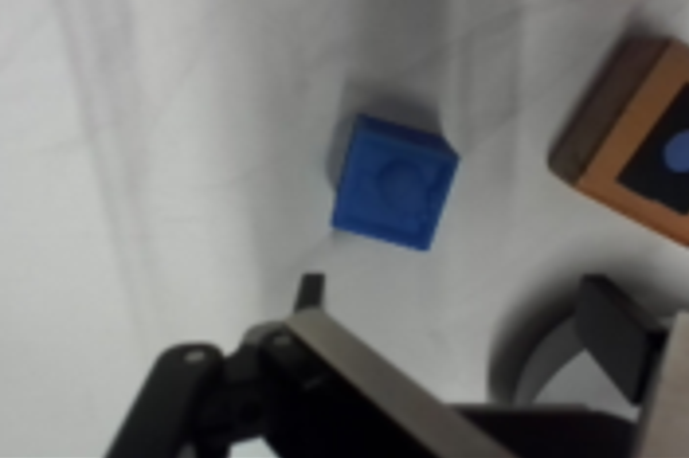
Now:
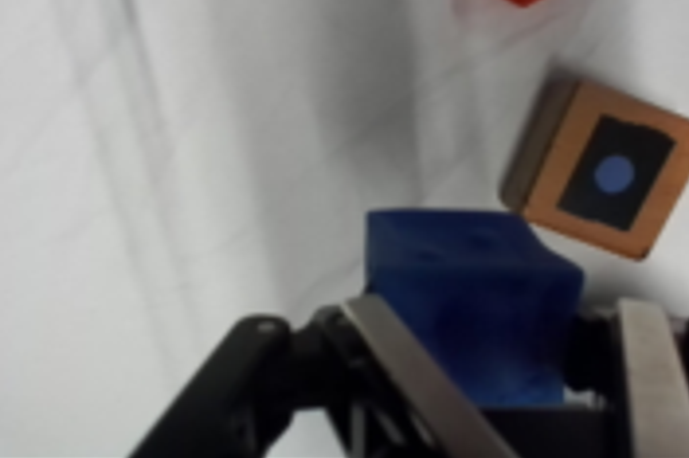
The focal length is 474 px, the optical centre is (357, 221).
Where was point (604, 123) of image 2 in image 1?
[687, 92]
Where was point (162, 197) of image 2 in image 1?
[174, 122]
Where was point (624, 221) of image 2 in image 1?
[685, 203]
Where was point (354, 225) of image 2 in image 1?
hidden
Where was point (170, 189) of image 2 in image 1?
[183, 114]
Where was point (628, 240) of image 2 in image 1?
[684, 225]
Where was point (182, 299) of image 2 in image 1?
[186, 237]
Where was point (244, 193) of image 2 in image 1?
[267, 128]
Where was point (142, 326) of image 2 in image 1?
[141, 262]
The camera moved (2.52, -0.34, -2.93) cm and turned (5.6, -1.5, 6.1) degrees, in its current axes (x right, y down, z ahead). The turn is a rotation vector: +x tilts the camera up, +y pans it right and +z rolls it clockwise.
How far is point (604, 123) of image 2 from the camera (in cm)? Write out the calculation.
Same point in image 1: (687, 92)
Lens distortion: small
With the camera's turn undone = (687, 92) rotated by (-5.6, 1.5, -6.1) degrees = (684, 104)
Disparity in x = 684 - 604 = 80 px
Pixels from centre = 684 - 357 = 327 px
Depth = (focal length · move right - pixels from centre · move ahead) / disparity = (474 · 2.52 - 327 · (-2.93)) / 80 = (1194.48 - (-958.11)) / 80 = 2152.59 / 80 = 26.9 cm
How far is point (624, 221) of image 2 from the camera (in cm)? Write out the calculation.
Same point in image 1: (685, 203)
Lens distortion: small
With the camera's turn undone = (685, 203) rotated by (-5.6, 1.5, -6.1) degrees = (701, 213)
Disparity in x = 701 - 624 = 77 px
Pixels from centre = 701 - 357 = 344 px
Depth = (focal length · move right - pixels from centre · move ahead) / disparity = (474 · 2.52 - 344 · (-2.93)) / 77 = (1194.48 - (-1007.92)) / 77 = 2202.4 / 77 = 28.6 cm
